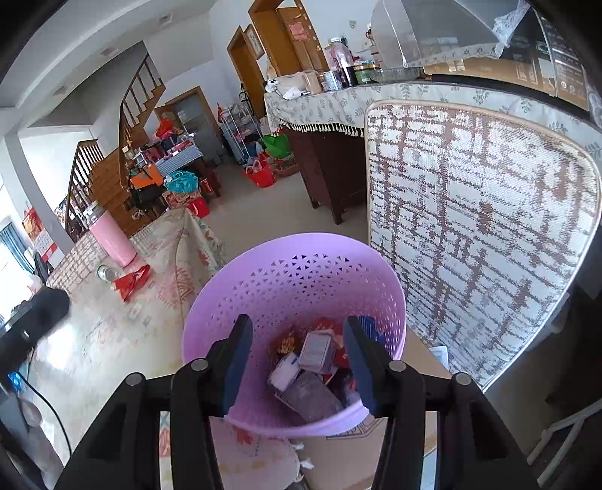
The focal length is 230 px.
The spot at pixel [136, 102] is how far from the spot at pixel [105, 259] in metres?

about 4.80 m

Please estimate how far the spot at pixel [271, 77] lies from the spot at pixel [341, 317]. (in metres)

about 2.73 m

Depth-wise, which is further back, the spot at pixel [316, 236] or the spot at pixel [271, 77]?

the spot at pixel [271, 77]

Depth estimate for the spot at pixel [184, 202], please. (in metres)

about 2.42 m

